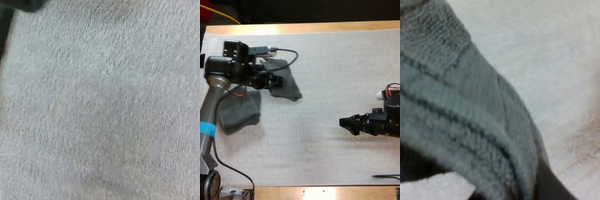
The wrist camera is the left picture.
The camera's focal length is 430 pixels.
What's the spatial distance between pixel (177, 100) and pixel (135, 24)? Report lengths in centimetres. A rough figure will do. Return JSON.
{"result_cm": 9}
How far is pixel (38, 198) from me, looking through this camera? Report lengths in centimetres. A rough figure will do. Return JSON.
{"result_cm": 42}
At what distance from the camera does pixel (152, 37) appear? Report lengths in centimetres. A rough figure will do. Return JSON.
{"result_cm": 40}
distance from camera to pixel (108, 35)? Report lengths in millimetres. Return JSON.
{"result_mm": 426}
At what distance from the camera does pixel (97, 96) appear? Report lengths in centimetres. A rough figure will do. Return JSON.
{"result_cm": 42}
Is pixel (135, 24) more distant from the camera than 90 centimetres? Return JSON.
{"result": false}
